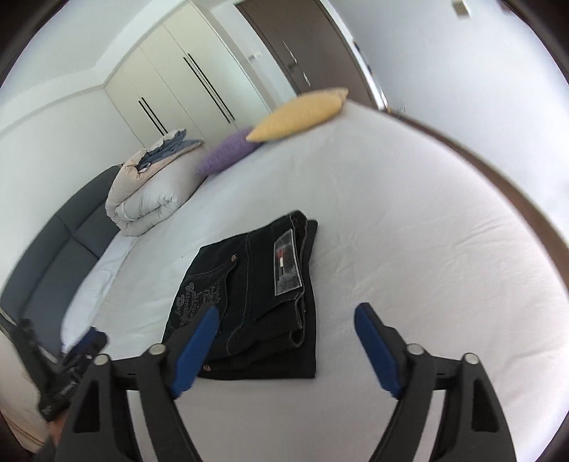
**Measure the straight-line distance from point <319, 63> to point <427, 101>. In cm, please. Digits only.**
163.5

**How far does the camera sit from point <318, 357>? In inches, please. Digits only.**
7.6

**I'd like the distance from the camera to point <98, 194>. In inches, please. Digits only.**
60.0

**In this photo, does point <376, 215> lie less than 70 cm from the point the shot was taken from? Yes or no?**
Yes

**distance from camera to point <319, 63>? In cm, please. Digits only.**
215.3

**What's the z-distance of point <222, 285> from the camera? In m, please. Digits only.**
0.306

